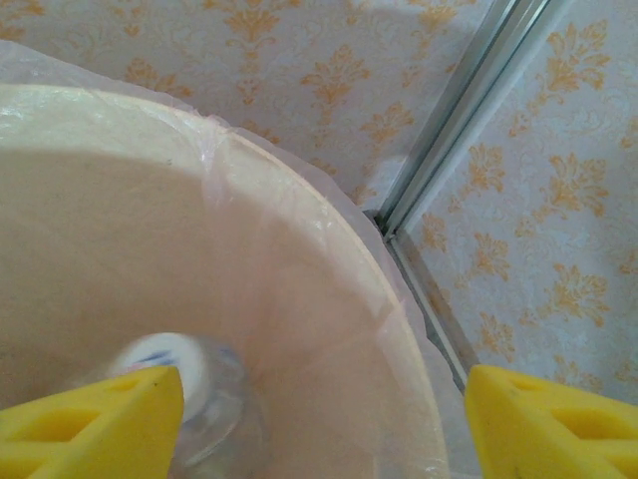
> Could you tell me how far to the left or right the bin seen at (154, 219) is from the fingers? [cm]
9.7 centimetres to the left
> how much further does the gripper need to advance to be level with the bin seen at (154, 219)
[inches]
5.4 inches
